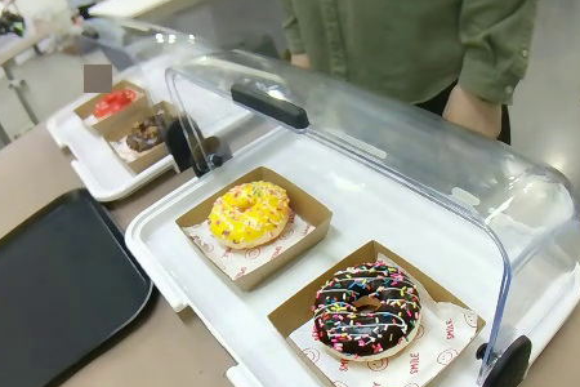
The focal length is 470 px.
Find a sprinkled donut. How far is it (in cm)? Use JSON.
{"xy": [355, 332], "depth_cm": 36.9}
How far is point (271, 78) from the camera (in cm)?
37.5
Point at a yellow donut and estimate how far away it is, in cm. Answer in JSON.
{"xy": [251, 213], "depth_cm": 50.5}
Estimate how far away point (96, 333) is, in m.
0.49
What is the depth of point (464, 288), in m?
0.41
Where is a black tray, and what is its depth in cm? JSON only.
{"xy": [59, 284], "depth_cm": 56.9}
